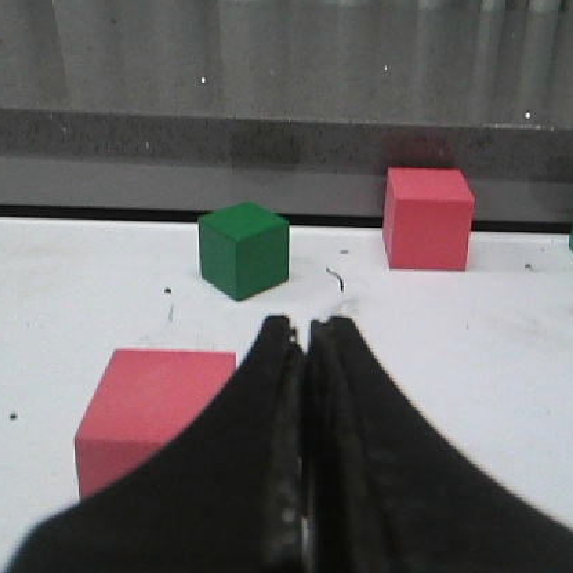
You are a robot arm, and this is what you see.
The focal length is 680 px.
how wide the green cube at (242,238) is? (Unit: cm) Digits only.
=> 6.3
